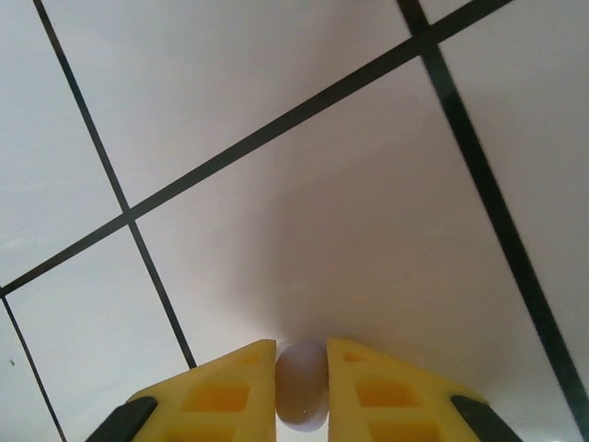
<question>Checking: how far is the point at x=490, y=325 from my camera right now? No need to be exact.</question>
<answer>3 in</answer>
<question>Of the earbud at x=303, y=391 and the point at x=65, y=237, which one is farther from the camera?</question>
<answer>The point at x=65, y=237</answer>
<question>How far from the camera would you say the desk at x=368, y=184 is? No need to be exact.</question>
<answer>3 in</answer>
